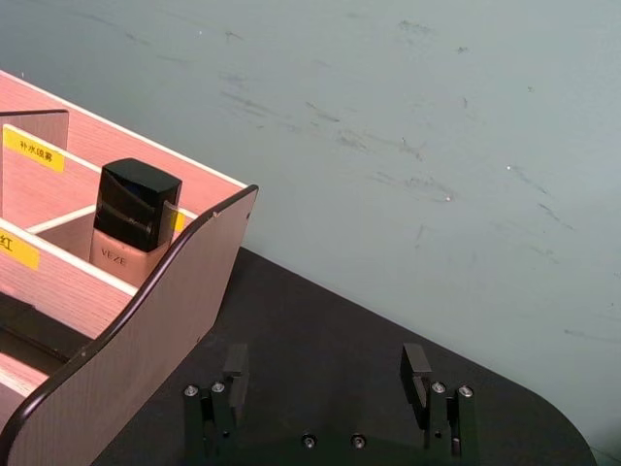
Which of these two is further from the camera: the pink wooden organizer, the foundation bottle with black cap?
the foundation bottle with black cap
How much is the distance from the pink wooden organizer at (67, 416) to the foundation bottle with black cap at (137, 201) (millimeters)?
107 millimeters
